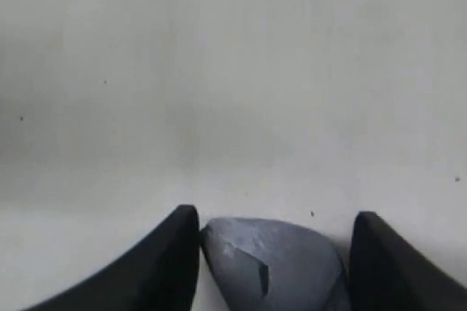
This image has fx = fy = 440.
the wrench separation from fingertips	1.1 cm.
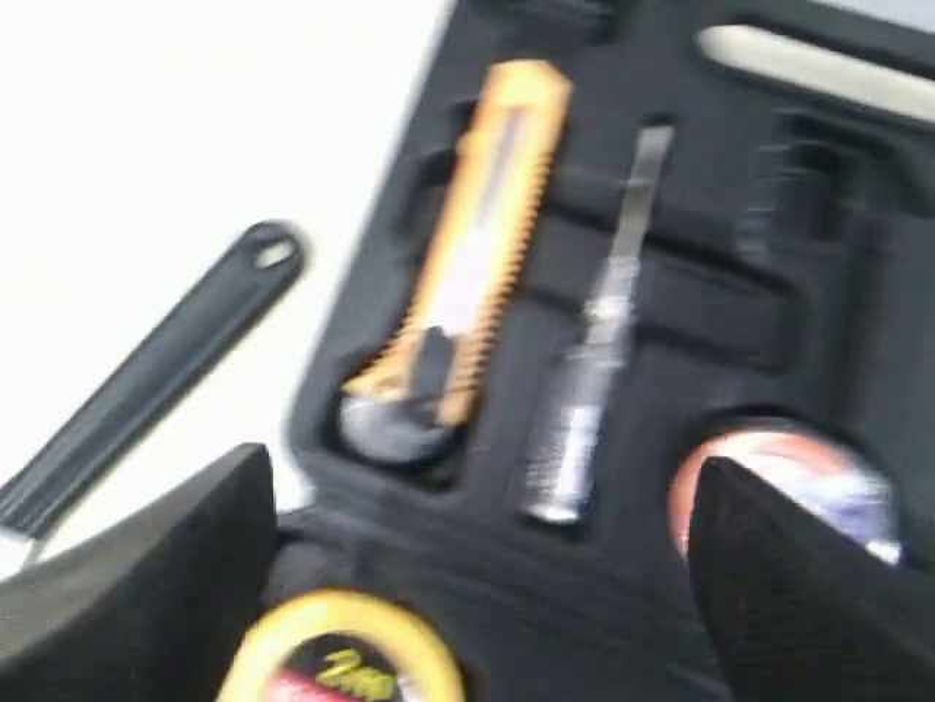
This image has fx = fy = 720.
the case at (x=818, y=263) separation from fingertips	17.1 cm.
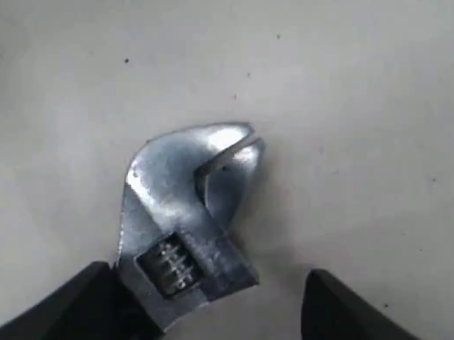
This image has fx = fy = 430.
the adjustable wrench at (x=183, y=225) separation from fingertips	2.6 cm.
